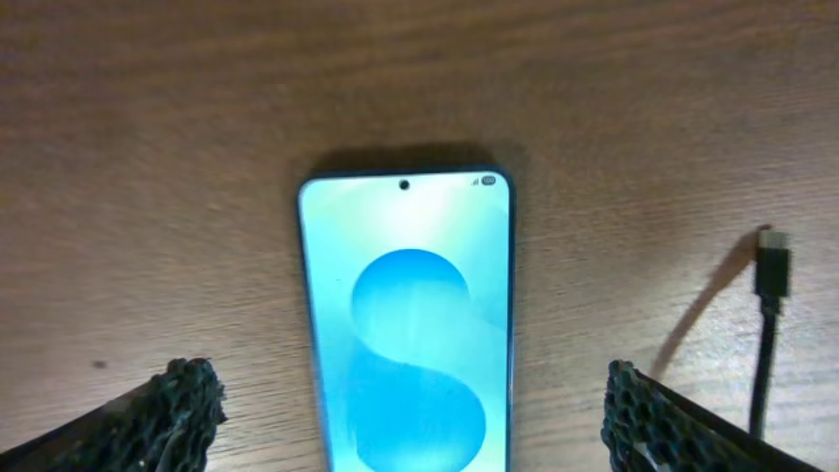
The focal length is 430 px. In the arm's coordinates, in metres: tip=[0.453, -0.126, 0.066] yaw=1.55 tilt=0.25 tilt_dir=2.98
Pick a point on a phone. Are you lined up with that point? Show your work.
Phone: at (407, 234)
Where the gripper would land: (411, 291)
Error right in the image ≈ -0.001 m
Error up in the image ≈ 0.022 m
Image right, in the arm's axes = (cos(yaw), sin(yaw)) = (cos(1.55), sin(1.55)) = (0.021, 1.000)
Image up, in the arm's axes = (-sin(yaw), cos(yaw)) = (-1.000, 0.021)
Move = error right × image right + error up × image up = -0.001 × (0.021, 1.000) + 0.022 × (-1.000, 0.021) = (-0.022, -0.001) m
Target = tip + move = (0.453, -0.126) + (-0.022, -0.001) = (0.431, -0.127) m
Distance to move = √((-0.022)² + (-0.001)²) = 0.022 m
Lined up (within 0.02 m)? 0.022 ≥ 0.02, so no
